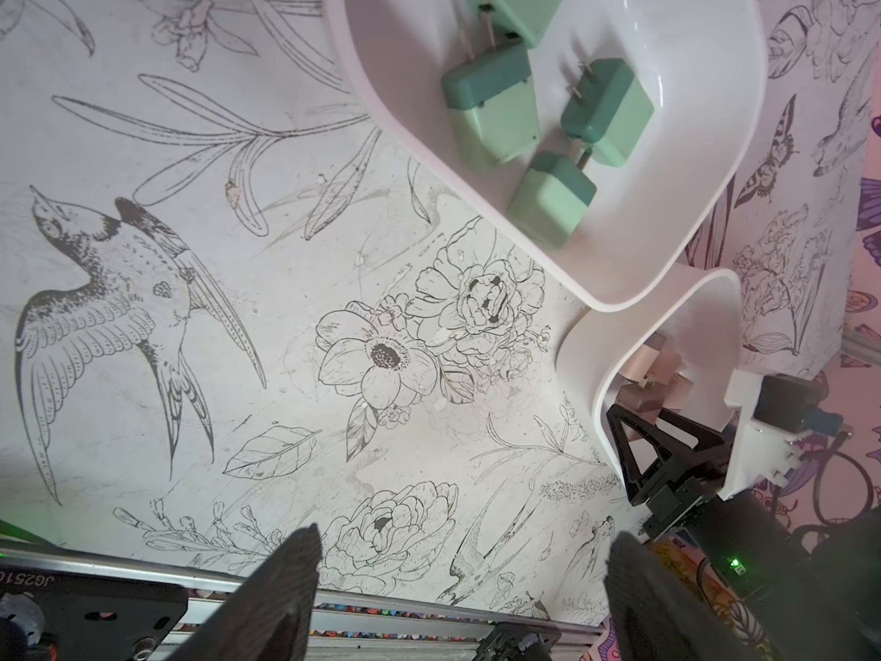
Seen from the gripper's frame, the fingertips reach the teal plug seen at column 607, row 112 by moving 3 in right, 4 in up and 8 in forward.
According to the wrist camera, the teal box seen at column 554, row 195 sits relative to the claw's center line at 2 in up.
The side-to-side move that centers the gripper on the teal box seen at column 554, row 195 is 2 in right.
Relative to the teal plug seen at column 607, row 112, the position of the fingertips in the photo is lower.
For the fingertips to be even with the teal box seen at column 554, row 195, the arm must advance 7 in.
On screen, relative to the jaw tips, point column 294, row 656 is lower.
